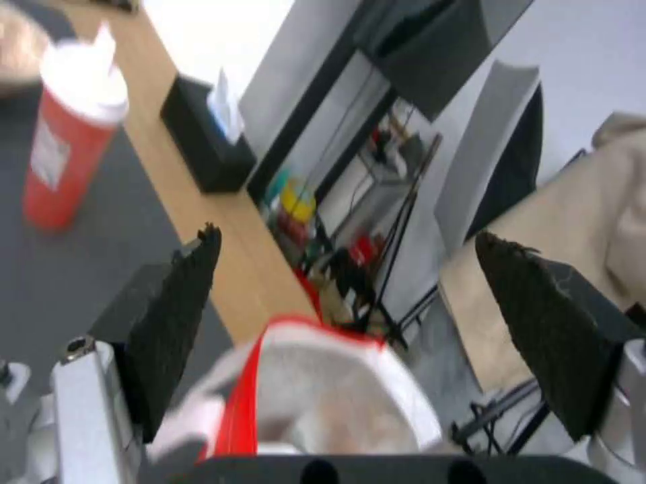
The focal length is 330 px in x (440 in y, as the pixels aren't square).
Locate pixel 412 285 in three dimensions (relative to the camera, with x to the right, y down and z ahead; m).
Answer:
(0.825, 0.299, 3.001)

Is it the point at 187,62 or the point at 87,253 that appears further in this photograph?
the point at 187,62

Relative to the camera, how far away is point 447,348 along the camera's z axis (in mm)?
1008

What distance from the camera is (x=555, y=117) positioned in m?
2.394

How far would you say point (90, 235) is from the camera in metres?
0.520

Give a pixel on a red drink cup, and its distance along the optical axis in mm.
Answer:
[64,145], 394 mm

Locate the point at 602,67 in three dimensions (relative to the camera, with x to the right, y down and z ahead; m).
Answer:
(1.951, -0.916, 2.250)

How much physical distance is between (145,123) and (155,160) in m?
0.091

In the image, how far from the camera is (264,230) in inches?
33.85

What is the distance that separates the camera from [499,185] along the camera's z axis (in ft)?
4.954

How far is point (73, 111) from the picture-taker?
374mm

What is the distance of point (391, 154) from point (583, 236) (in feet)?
4.628

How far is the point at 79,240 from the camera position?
0.503 m

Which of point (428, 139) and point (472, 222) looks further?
point (428, 139)

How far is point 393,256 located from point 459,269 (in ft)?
5.794

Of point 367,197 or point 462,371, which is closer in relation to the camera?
point 462,371

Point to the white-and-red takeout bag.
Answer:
(323, 384)

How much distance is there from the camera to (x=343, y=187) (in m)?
1.833

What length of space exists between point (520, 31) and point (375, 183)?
1.633 m
